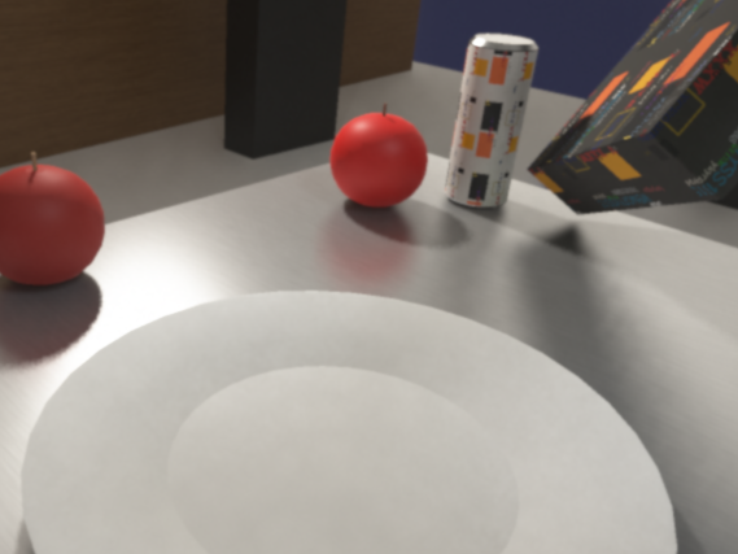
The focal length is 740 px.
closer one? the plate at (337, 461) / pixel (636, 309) The plate at (337, 461)
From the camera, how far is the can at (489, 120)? 23.5 in
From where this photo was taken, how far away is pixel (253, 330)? 15.6 in
